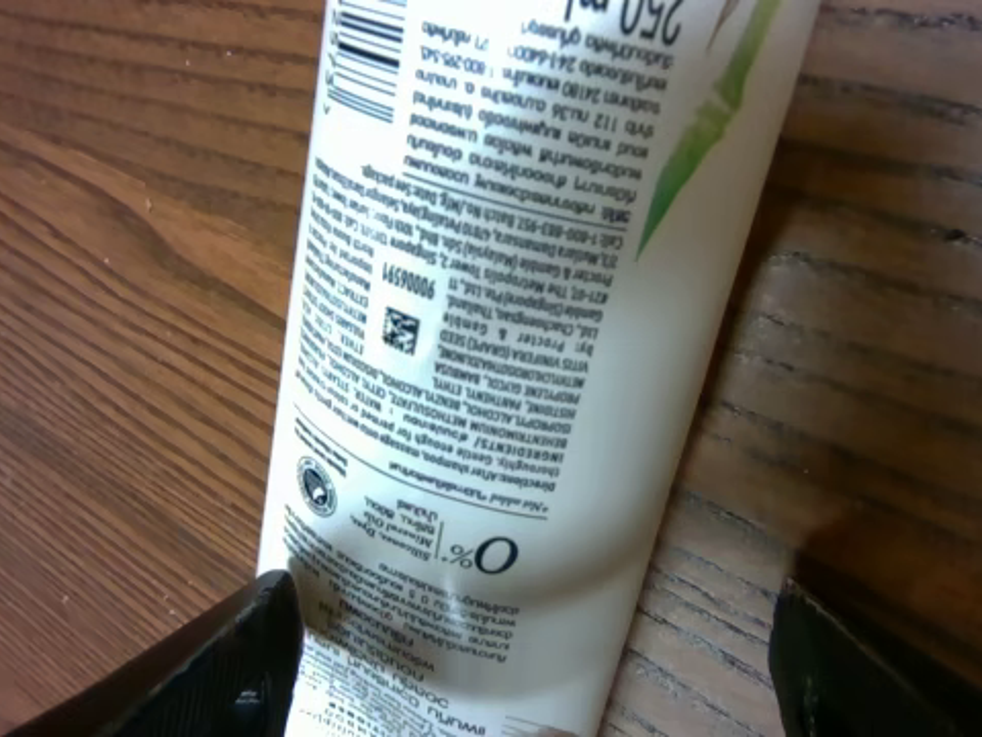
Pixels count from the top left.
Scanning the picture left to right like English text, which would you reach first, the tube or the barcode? the barcode
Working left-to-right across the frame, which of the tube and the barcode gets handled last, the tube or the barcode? the tube
